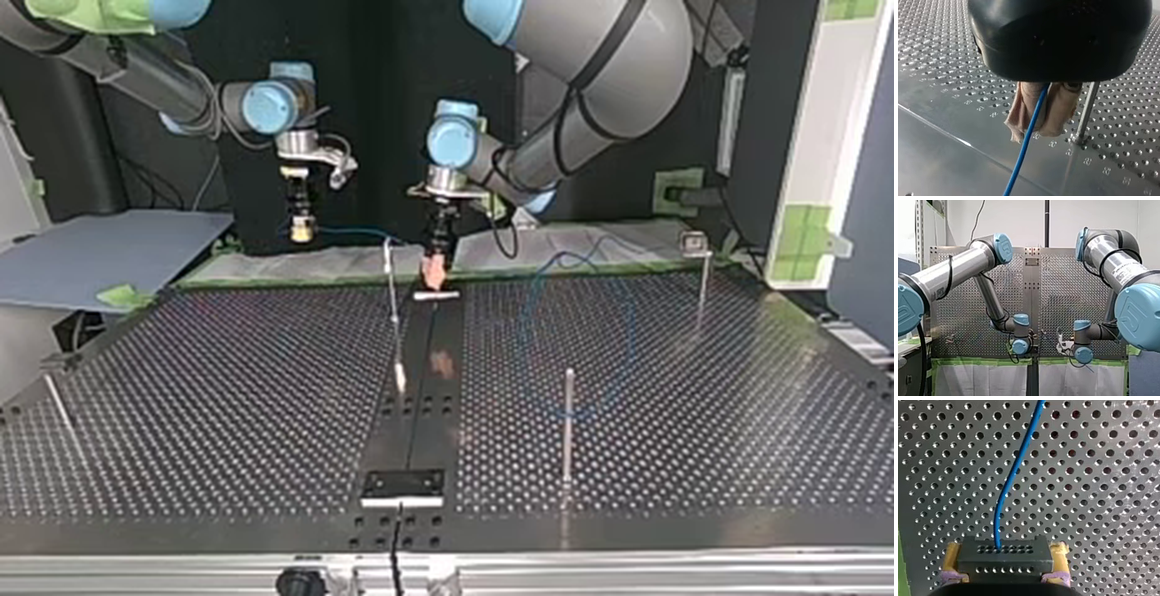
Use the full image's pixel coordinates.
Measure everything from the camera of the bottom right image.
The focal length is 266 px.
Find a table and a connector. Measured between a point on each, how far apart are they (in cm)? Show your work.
Table: at (1101, 488), depth ≈ 31.1 cm
Connector: at (1004, 560), depth ≈ 11.1 cm
Difference across the image ≈ 12.4 cm
Depth difference = 31.1 − 11.1 = 20.0 cm
Distance = √(difference across the image² + depth difference²) = √(12.4² + 20.0²) = 23.5 cm
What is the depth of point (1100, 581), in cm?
37.5
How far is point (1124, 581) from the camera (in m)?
0.371
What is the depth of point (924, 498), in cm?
33.4
